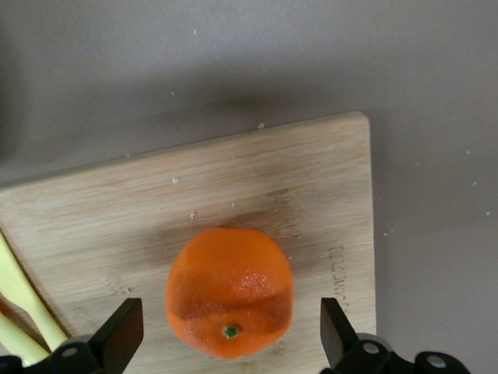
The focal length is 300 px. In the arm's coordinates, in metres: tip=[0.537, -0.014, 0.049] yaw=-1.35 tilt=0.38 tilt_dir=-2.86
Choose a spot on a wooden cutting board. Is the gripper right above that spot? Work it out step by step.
Wooden cutting board: pixel (97, 234)
Spot straight below the gripper: (232, 304)
Error right in the picture ≈ -0.085 m
Error up in the picture ≈ 0.022 m
Picture right, in the arm's axes = (cos(yaw), sin(yaw)) = (cos(-1.35), sin(-1.35)) = (0.219, -0.976)
Picture up, in the arm's axes = (-sin(yaw), cos(yaw)) = (0.976, 0.219)
Move = error right · picture right + error up · picture up = -0.085 · (0.219, -0.976) + 0.022 · (0.976, 0.219) = (0.003, 0.088) m
New position = tip + move = (0.537, -0.014) + (0.003, 0.088) = (0.540, 0.074) m
Distance to move = √(0.003² + 0.088²) = 0.088 m
Lined up (within 0.02 m)? 0.088 ≥ 0.02, so no
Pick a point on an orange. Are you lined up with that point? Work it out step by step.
Orange: pixel (229, 299)
Spot straight below the gripper: (232, 304)
Error right in the picture ≈ 0.000 m
Error up in the picture ≈ 0.016 m
Picture right, in the arm's axes = (cos(yaw), sin(yaw)) = (cos(-1.35), sin(-1.35)) = (0.219, -0.976)
Picture up, in the arm's axes = (-sin(yaw), cos(yaw)) = (0.976, 0.219)
Move = error right · picture right + error up · picture up = 0.000 · (0.219, -0.976) + 0.016 · (0.976, 0.219) = (0.016, 0.004) m
New position = tip + move = (0.537, -0.014) + (0.016, 0.004) = (0.553, -0.010) m
Distance to move = √(0.016² + 0.004²) = 0.016 m
Lined up (within 0.02 m)? 0.016 < 0.02, so yes
